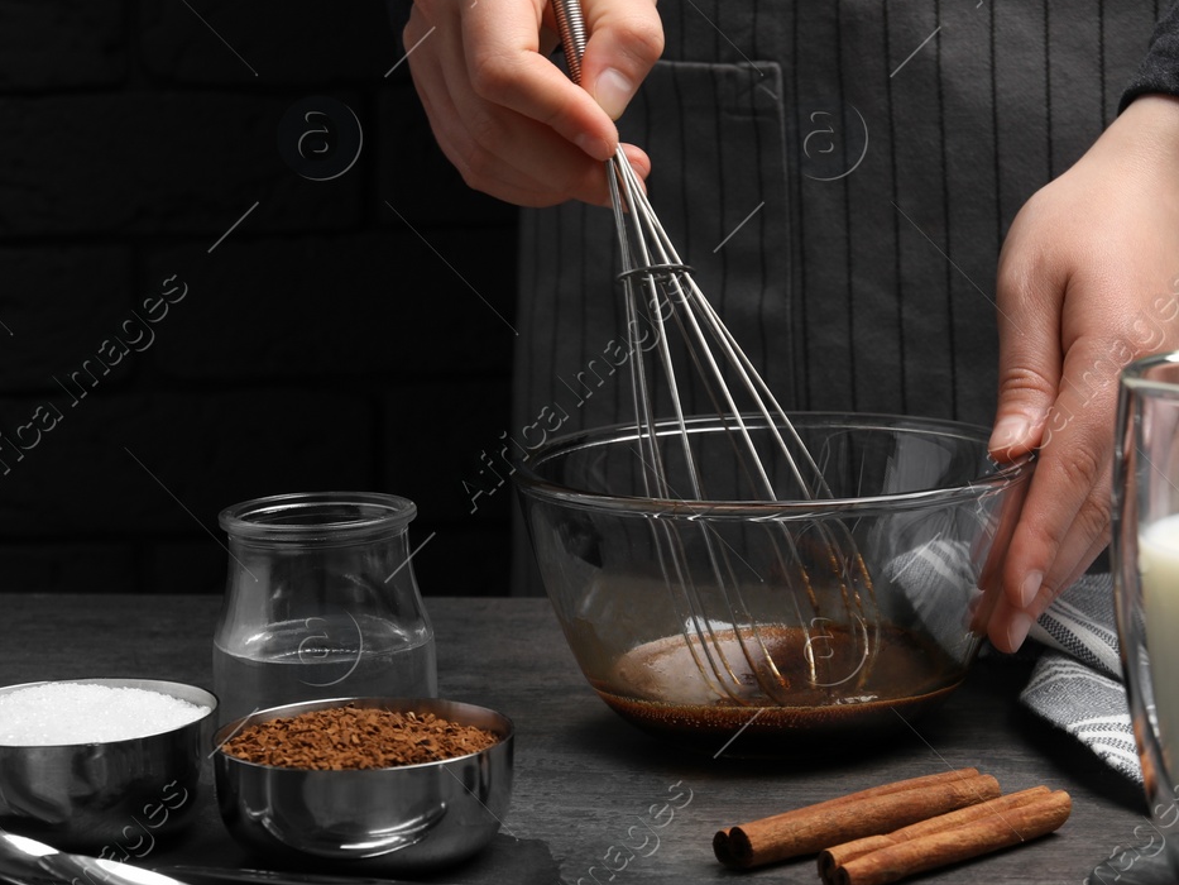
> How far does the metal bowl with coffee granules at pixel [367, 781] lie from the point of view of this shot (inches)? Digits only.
29.8
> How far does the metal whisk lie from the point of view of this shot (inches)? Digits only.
36.5
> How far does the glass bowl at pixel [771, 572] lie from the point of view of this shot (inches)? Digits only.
33.2
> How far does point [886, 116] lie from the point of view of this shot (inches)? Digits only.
44.6
